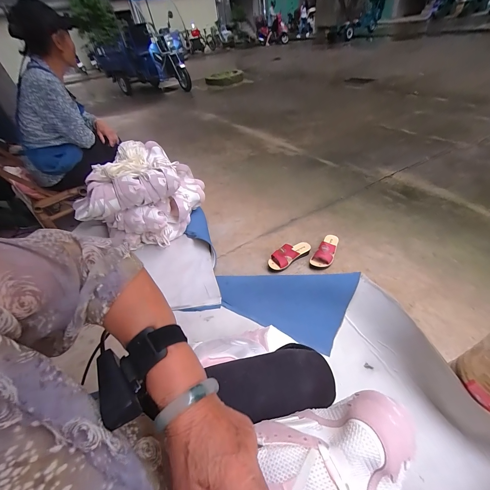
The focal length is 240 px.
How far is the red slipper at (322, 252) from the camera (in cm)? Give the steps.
Edges: (336, 236), (316, 268)
Physical size across the line of sight ≈ 17.7 cm
Apparent size = √((336 − 316)² + (268 − 236)²) = 38 px
Distance from the camera = focal length × physical size ÷ apparent size = 240 × 17.7 ÷ 38 = 111.8 cm
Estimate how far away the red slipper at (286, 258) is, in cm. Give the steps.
Edges: (268, 268), (307, 242)
Physical size across the line of sight ≈ 21.0 cm
Apparent size = √((307 − 268)² + (268 − 242)²) = 47 px
Distance from the camera = focal length × physical size ÷ apparent size = 240 × 21.0 ÷ 47 = 107.2 cm
